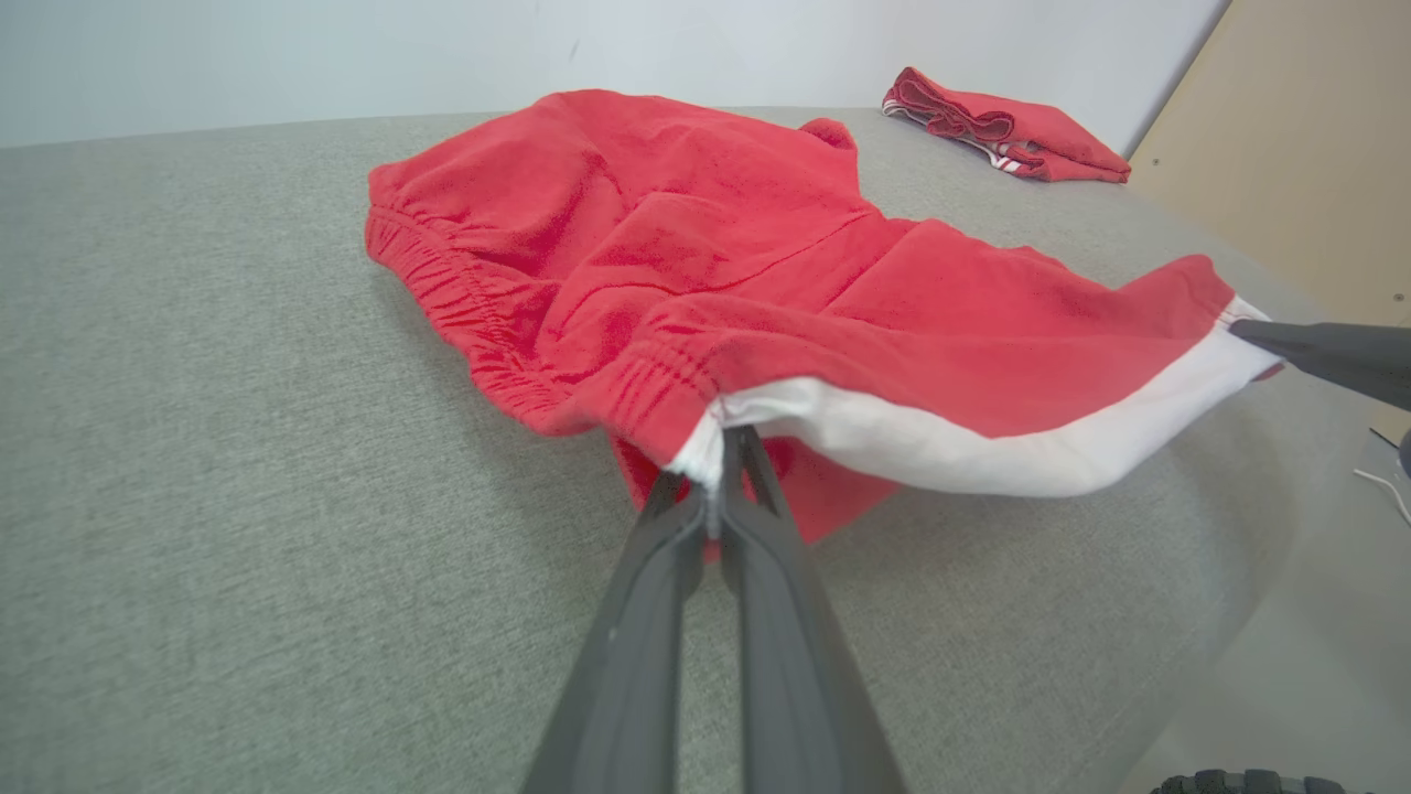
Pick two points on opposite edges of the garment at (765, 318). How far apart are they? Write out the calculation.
True size ≈ 33.0 cm
Endpoints: (366, 236), (1208, 410)
Apparent size = √((1208 − 366)² + (410 − 236)²) = 860 px
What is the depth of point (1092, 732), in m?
0.16
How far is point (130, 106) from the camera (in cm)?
38.7
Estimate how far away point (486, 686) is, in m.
0.13
